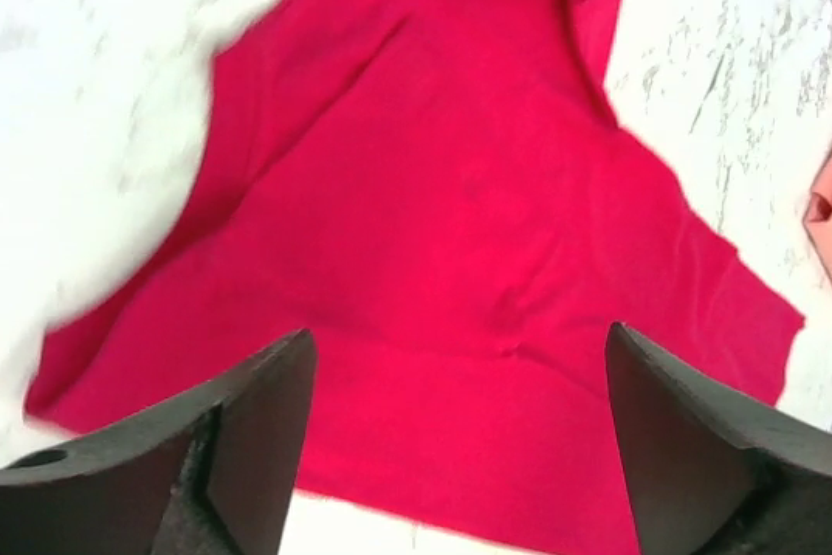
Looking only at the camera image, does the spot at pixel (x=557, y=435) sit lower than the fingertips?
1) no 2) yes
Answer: 2
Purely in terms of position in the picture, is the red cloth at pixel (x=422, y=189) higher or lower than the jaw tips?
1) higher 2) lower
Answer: 1
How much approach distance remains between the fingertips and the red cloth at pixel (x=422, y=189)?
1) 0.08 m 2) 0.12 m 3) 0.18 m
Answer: 3
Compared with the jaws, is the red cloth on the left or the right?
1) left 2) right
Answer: 1
